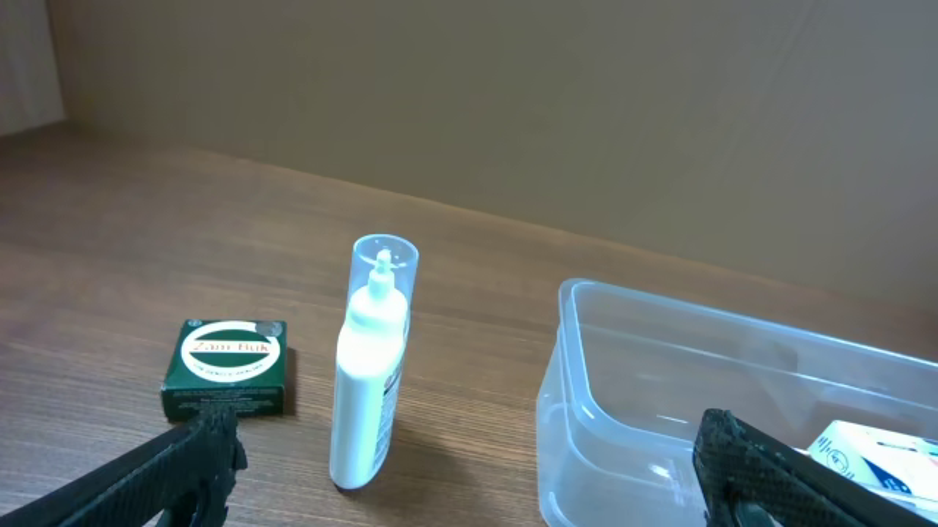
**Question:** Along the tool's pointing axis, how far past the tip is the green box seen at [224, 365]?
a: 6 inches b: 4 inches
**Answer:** a

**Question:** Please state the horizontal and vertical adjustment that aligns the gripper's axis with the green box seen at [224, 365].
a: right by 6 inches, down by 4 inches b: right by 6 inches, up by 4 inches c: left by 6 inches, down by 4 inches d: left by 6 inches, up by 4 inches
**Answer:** c

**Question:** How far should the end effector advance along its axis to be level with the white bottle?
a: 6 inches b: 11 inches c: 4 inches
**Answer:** c

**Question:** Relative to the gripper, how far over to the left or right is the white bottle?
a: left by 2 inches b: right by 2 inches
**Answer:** a

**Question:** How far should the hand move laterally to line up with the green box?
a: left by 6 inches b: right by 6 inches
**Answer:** a

